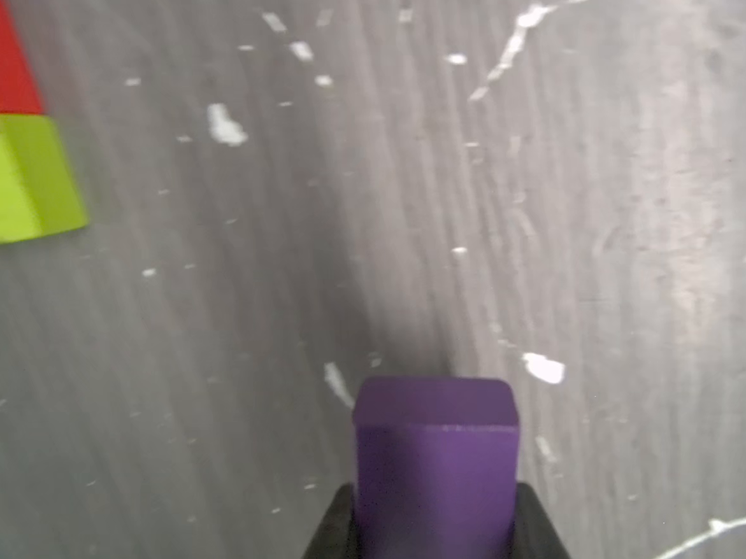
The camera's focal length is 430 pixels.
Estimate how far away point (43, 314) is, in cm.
13.5
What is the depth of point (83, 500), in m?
0.155
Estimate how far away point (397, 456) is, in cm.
7.5
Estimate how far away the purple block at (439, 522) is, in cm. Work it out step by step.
Real size ≈ 2.9 cm
Endpoints: (357, 522), (513, 522)
Size in the image = 513 − 357 = 156 px
Depth = focal length × real size ÷ size in the image = 430 × 2.9 ÷ 156 = 8.0 cm
